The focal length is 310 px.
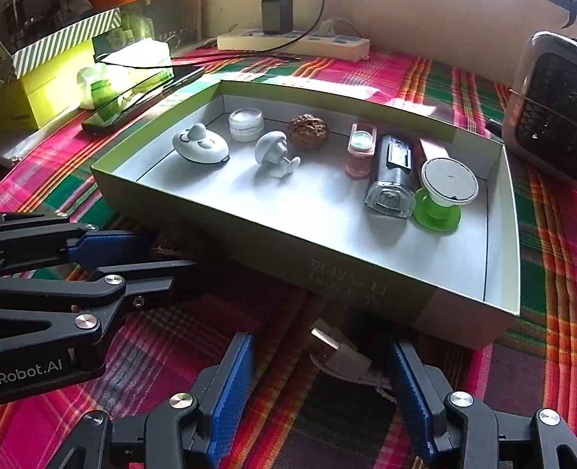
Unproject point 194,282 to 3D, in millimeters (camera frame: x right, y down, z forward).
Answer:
(-42, 21, 133)

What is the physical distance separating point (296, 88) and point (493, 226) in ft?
0.578

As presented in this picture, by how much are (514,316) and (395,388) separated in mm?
54

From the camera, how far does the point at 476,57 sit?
1.307 feet

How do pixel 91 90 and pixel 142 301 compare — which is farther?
pixel 91 90

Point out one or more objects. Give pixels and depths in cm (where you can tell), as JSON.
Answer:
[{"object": "white USB cable", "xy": [345, 356]}, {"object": "small heater", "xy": [568, 107]}, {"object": "shallow green-sided box", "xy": [370, 299], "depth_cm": 12.6}]

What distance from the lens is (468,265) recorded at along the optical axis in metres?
0.150

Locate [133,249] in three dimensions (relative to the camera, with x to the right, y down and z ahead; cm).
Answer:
(-7.9, 0.6, 14.5)

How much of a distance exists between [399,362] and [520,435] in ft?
0.159

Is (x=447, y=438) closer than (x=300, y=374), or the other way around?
(x=447, y=438)

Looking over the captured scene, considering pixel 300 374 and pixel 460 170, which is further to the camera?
pixel 460 170

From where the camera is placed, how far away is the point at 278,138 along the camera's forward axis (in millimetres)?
196

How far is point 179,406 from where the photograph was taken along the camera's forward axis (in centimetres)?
7.1

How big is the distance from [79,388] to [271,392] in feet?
0.318

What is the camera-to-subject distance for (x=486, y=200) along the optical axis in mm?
185

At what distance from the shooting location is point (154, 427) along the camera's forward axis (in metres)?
0.062

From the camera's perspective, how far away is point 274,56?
38.9 centimetres

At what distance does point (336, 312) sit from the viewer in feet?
0.457
